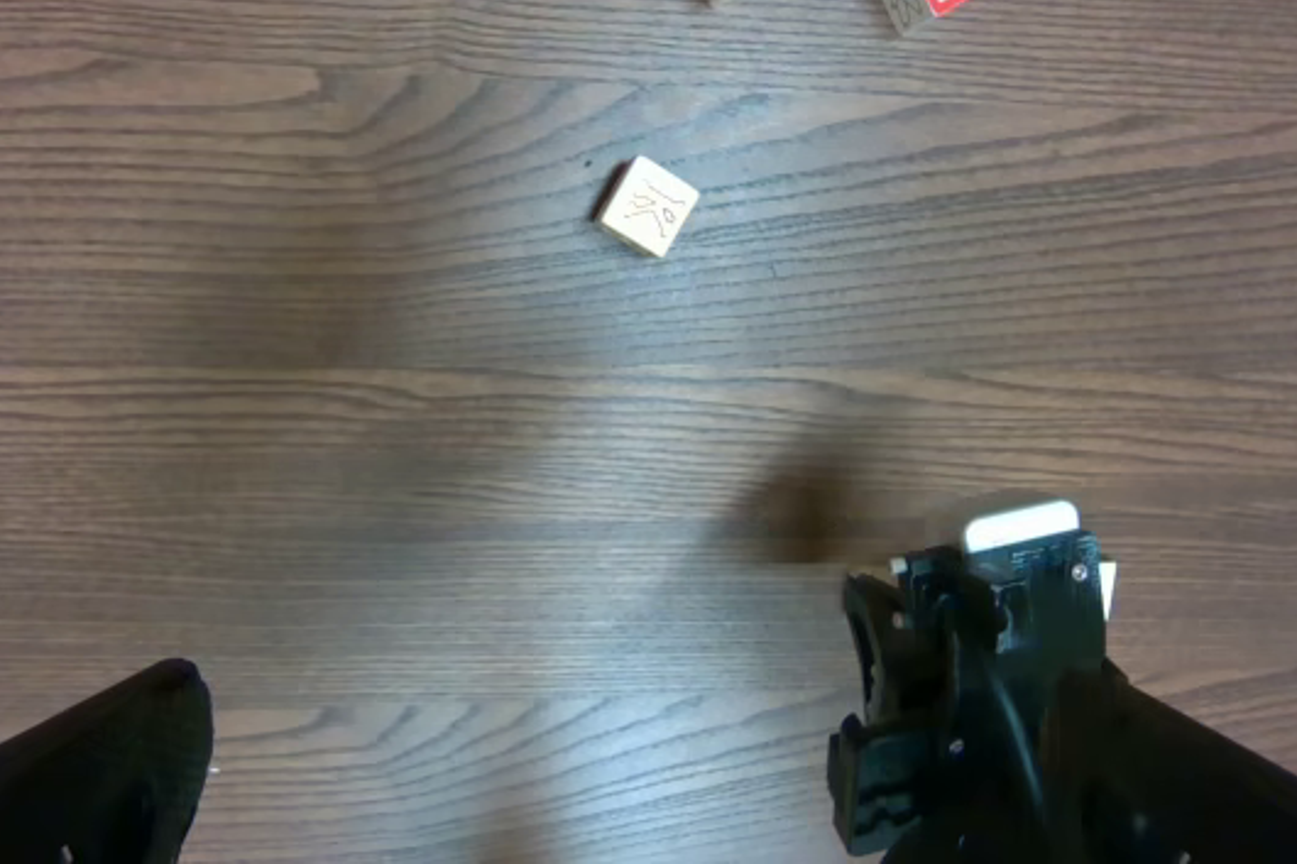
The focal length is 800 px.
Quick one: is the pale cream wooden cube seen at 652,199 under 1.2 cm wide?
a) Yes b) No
b
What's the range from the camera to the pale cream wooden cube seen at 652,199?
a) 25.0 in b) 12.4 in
b
